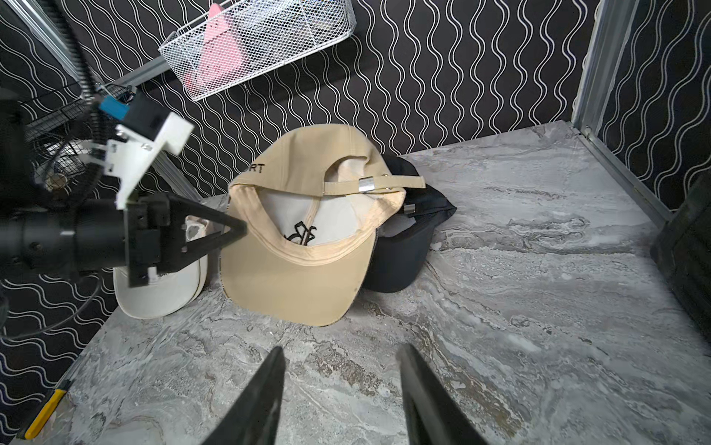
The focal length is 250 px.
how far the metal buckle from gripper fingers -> Around 29.2 cm.
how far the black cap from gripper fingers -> Around 32.8 cm.
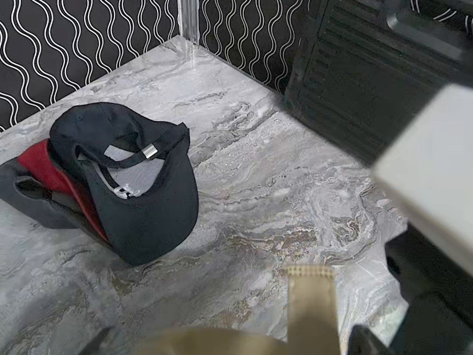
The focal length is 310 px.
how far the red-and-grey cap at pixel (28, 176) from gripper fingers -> Around 42.9 cm.
